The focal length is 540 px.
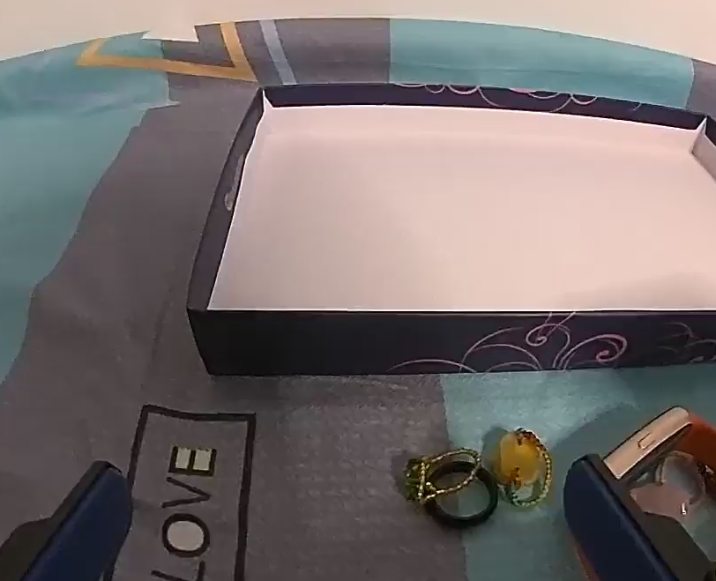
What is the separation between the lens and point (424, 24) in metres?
0.36

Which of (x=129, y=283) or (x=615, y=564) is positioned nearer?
(x=615, y=564)

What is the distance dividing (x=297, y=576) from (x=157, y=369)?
0.09 meters

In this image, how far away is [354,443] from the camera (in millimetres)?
166

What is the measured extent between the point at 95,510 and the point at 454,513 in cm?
10.2

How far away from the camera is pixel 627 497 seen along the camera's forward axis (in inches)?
3.43

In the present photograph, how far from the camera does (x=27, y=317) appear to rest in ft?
0.66

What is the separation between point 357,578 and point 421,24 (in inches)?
14.06

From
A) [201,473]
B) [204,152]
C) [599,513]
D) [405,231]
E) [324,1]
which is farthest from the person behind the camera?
[324,1]

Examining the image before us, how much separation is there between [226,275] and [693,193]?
0.885 ft

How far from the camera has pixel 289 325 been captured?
0.17 meters

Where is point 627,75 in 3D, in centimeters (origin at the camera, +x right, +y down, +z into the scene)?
(21.2, -17.1, 36.6)

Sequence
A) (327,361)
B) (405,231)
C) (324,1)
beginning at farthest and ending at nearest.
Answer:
(324,1)
(405,231)
(327,361)

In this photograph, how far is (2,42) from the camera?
0.36 m

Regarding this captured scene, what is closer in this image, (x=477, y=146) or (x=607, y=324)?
(x=607, y=324)

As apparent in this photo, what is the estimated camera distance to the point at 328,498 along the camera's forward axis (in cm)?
15.2

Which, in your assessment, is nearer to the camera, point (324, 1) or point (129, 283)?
point (129, 283)

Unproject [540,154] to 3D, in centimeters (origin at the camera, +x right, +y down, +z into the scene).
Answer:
(10.6, -8.0, 29.7)

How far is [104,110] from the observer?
365 mm

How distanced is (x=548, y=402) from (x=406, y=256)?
0.284 feet

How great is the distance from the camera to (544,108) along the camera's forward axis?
0.999 feet

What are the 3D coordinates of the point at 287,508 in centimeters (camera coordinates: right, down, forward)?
(-2.1, 6.4, 14.9)

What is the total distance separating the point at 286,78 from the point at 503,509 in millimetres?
334
